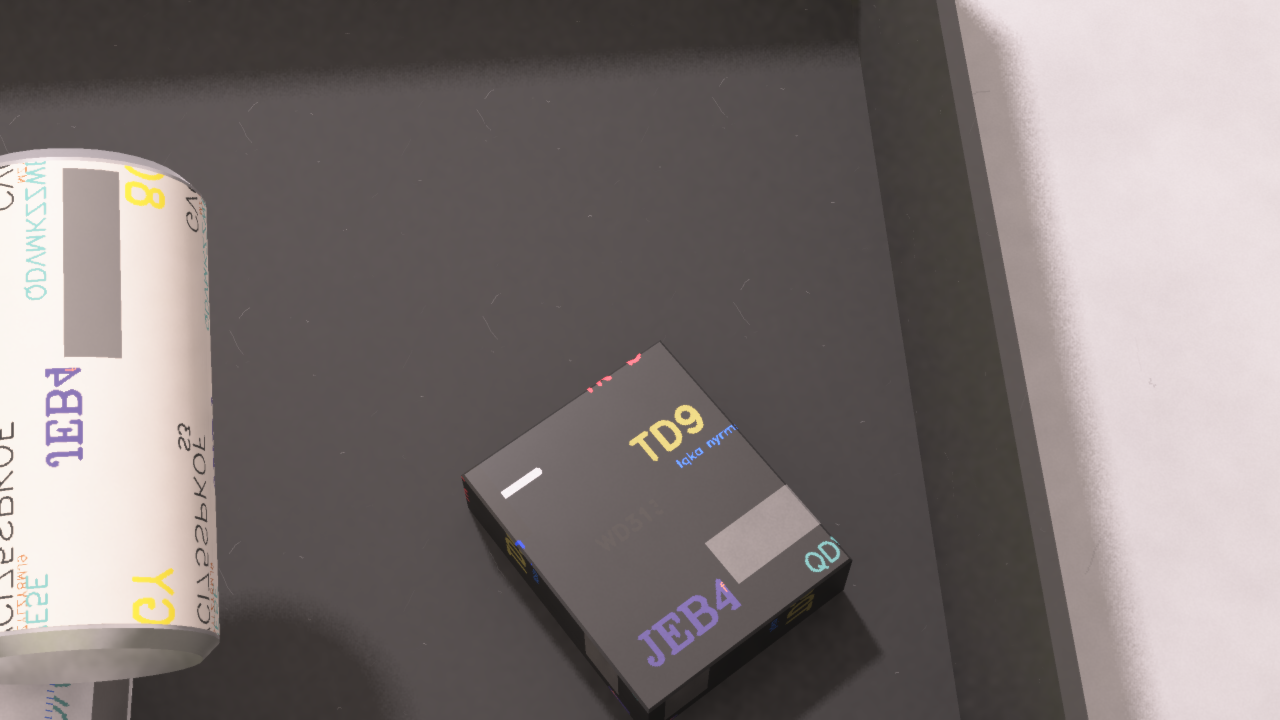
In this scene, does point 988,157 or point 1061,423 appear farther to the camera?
point 988,157

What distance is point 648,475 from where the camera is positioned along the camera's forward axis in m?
0.528

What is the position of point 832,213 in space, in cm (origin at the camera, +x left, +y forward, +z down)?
(-6.5, 60.2, -5.0)

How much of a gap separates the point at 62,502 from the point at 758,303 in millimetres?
255

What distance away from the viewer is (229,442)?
0.562m

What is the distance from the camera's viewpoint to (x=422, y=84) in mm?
626

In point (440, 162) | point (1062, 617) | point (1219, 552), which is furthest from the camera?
point (440, 162)

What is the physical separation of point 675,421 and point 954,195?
110mm

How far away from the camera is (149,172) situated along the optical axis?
0.436 metres

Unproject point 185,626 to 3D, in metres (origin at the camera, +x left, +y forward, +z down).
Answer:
(0.106, 0.412, 0.062)

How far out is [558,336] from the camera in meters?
0.580

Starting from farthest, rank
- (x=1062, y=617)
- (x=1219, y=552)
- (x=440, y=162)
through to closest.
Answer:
(x=440, y=162) > (x=1219, y=552) > (x=1062, y=617)

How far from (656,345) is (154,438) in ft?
0.586

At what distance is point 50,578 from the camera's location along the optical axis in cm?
39.7

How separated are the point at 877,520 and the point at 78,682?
0.241 m

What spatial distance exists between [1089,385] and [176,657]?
0.999 ft

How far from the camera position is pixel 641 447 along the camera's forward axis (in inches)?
20.95

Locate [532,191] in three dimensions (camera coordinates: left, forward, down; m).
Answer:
(0.037, 0.606, -0.058)

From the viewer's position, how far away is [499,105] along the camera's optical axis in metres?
0.622

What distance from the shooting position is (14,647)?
0.395 metres

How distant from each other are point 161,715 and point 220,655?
0.024 meters

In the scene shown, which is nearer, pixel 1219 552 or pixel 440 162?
pixel 1219 552

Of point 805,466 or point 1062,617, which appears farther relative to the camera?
point 805,466
